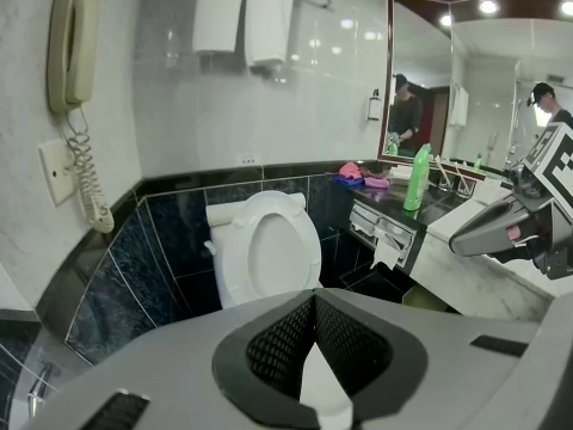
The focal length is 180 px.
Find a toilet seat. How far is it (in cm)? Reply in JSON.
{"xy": [272, 253], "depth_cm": 62.0}
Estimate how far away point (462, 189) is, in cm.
81.9
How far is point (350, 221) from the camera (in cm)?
85.0
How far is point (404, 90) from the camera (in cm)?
97.6
